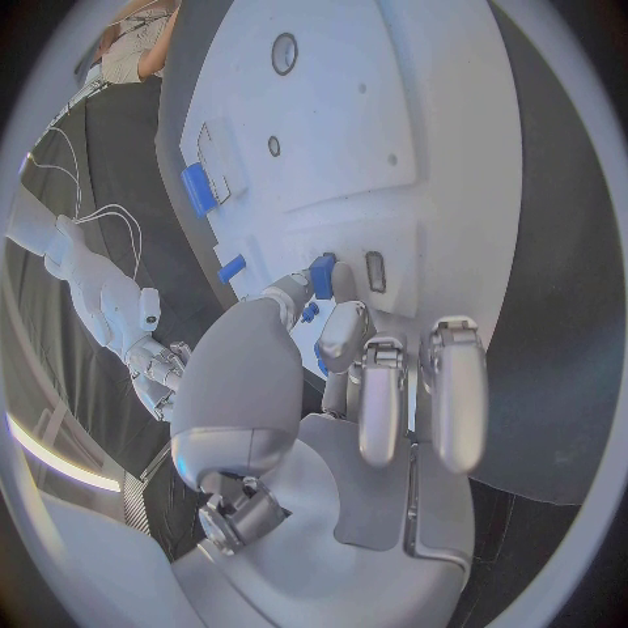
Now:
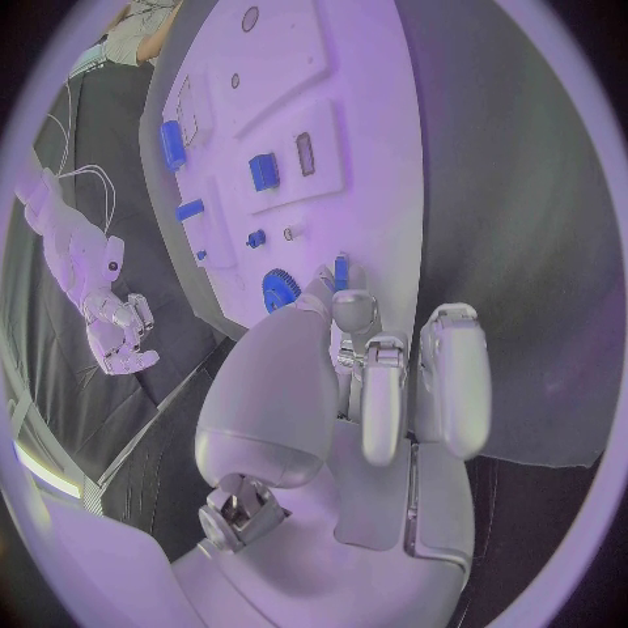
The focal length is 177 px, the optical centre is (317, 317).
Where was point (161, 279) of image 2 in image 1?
[195, 288]
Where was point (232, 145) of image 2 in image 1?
[276, 215]
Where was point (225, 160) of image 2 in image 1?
[268, 226]
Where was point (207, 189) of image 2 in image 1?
[248, 249]
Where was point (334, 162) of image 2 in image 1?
[410, 291]
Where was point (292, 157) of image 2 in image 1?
[360, 266]
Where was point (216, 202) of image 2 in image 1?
[260, 261]
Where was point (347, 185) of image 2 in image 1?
[419, 307]
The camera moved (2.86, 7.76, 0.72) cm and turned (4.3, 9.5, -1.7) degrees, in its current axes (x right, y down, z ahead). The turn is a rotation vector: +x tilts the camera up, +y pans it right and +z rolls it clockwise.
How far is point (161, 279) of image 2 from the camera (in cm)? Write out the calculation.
In image 1: (195, 288)
Lens distortion: too large to triangulate
Depth ≈ 80.2 cm
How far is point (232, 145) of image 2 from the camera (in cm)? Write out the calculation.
In image 1: (276, 215)
Lens distortion: too large to triangulate
Depth ≈ 13.8 cm
